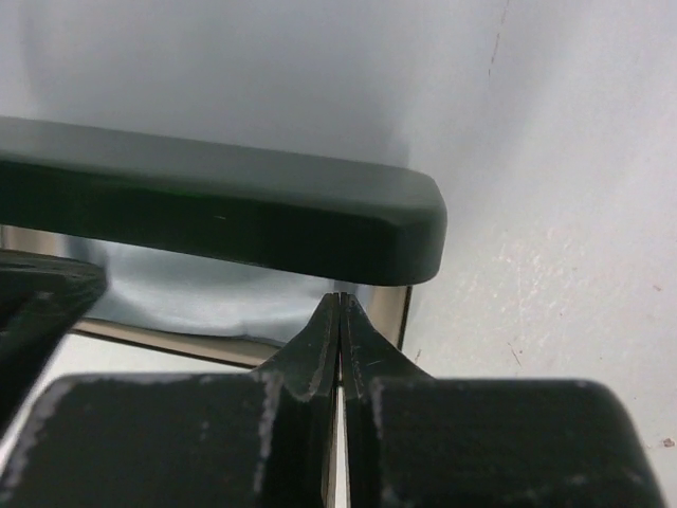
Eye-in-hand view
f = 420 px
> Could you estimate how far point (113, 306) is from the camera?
Approximately 18.5 cm.
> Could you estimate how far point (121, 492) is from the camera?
Approximately 2.9 cm.
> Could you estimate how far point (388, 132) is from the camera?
Approximately 14.7 cm.
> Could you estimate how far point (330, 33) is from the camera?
Approximately 14.0 cm.
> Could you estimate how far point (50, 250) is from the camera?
Approximately 17.8 cm.
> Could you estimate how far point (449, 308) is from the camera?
Approximately 16.3 cm.
